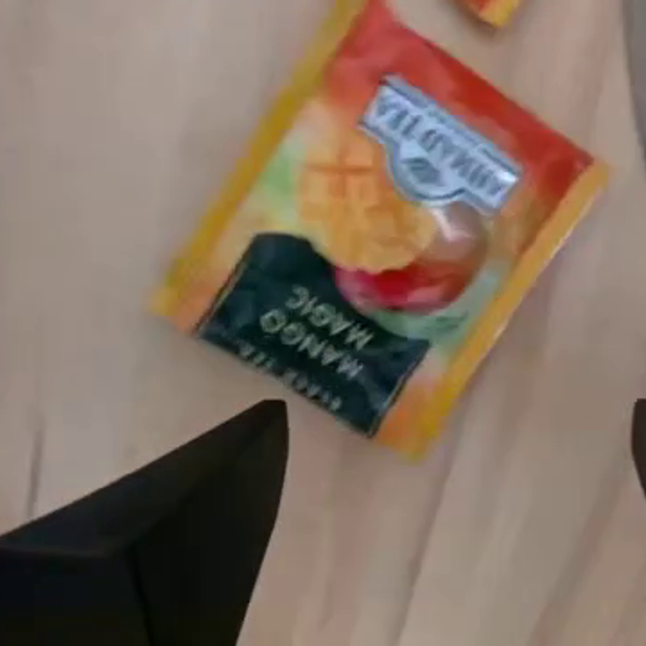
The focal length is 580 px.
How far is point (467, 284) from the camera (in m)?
0.121
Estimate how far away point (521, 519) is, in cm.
13.5
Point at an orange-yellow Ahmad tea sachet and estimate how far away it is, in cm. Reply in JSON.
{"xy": [401, 205], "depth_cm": 11.6}
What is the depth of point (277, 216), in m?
0.116
